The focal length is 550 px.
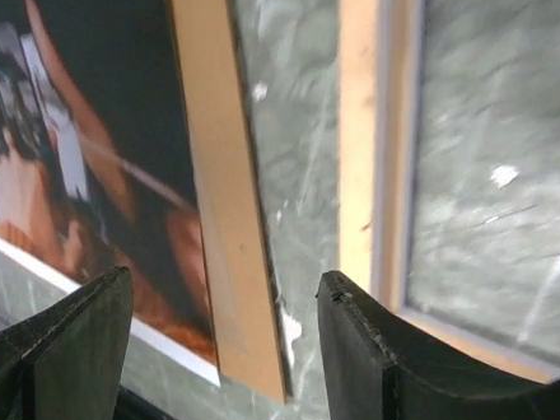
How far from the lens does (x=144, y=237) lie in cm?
35.5

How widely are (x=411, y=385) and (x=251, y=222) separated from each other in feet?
0.70

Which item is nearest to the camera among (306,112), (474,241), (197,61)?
(474,241)

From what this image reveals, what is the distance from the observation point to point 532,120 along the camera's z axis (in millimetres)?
179

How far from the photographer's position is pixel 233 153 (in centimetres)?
27.1

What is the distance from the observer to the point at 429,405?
0.06m

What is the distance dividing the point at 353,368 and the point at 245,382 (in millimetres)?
250

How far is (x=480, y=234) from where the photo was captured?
0.20 meters

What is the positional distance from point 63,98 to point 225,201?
15.9 cm

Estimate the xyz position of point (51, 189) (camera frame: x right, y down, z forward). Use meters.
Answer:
(-0.182, -0.017, 0.428)

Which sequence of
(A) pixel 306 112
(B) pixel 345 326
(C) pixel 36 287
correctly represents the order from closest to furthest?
(B) pixel 345 326
(A) pixel 306 112
(C) pixel 36 287

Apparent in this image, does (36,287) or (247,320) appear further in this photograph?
(36,287)

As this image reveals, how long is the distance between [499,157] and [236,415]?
0.26 m

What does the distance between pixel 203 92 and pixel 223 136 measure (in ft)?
0.08

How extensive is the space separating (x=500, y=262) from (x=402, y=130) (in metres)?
0.06

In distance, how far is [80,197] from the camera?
15.64 inches

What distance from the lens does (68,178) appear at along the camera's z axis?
1.322ft

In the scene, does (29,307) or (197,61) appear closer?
(197,61)

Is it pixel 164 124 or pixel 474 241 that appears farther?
pixel 164 124

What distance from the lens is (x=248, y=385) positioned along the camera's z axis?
335mm

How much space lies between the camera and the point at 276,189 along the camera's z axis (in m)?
0.27

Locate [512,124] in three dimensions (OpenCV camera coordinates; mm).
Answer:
(75, -28, 184)

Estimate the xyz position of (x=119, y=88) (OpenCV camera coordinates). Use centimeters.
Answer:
(-9.4, -7.1, 31.7)
